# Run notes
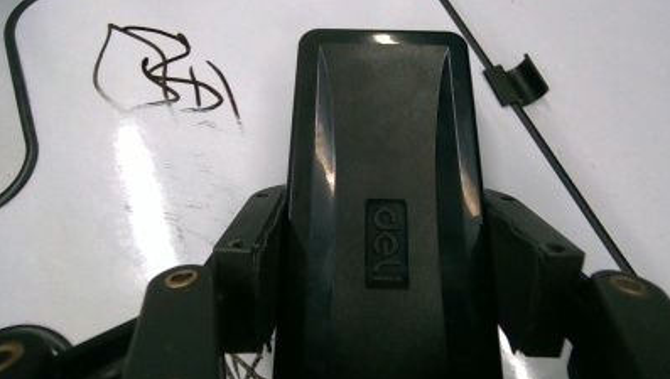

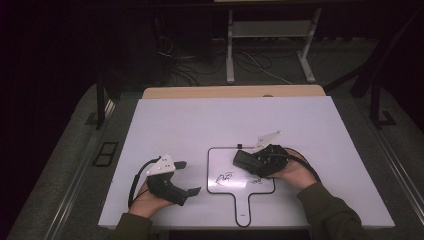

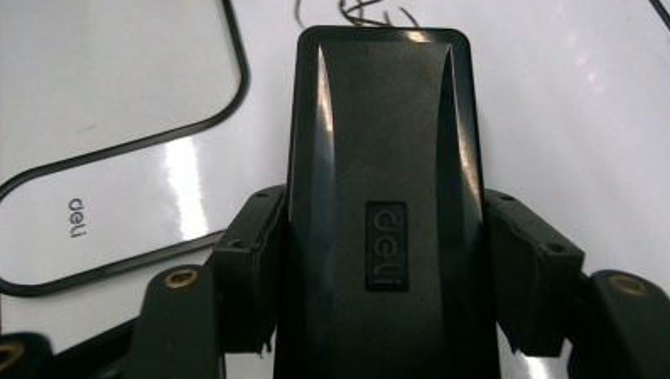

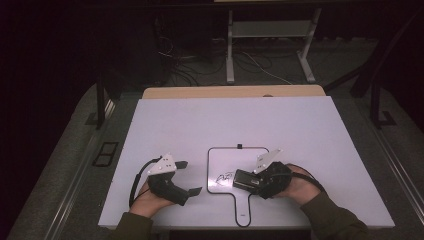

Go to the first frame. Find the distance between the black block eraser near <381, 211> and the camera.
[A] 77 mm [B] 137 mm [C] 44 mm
A
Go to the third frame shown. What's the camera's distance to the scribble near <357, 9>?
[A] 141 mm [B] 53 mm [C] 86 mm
A
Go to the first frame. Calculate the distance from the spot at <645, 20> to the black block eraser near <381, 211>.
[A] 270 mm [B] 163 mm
B
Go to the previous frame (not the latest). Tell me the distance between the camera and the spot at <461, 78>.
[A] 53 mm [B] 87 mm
B
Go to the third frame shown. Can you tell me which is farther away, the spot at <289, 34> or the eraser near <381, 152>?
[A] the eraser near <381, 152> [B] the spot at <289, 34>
B
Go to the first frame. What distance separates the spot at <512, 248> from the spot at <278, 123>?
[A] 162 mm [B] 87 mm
B
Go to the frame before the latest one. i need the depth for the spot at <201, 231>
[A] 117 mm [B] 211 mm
A
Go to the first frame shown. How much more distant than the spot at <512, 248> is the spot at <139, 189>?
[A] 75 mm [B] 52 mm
B
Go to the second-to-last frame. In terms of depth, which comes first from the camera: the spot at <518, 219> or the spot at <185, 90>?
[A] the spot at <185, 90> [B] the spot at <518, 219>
B
